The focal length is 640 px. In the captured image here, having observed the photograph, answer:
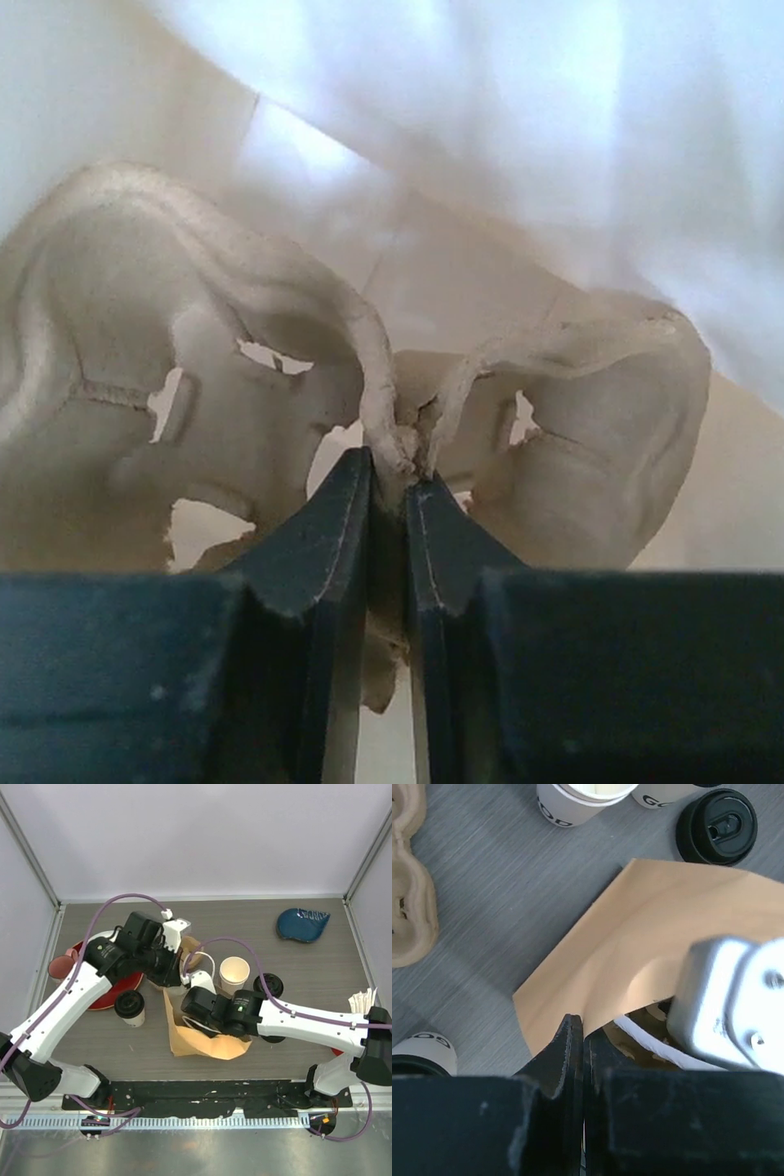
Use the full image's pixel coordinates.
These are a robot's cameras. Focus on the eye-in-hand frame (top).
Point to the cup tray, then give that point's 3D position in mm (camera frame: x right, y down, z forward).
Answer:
(202, 392), at (-49, 0, 164)

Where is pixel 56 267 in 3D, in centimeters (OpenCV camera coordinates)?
(-7.7, -2.9, 14.7)

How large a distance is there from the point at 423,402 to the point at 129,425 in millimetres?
79

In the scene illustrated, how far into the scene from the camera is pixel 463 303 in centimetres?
26.8

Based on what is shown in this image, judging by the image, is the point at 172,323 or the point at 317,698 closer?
the point at 317,698

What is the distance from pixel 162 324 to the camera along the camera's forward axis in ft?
0.511

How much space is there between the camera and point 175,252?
0.145 m

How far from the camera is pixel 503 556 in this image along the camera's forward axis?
3.35 inches

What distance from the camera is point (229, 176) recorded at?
0.861 feet

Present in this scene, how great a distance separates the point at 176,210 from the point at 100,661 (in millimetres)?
126

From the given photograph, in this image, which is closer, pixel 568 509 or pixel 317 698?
pixel 317 698

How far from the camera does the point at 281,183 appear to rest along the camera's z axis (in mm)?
261

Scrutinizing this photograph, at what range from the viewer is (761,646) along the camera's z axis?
0.105 ft

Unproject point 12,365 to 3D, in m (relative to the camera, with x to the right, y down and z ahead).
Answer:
(-0.087, -0.006, 0.147)

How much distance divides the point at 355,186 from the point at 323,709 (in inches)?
9.00

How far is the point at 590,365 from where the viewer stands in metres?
0.150

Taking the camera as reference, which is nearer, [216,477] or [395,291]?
[216,477]

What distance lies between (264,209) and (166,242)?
0.413 ft
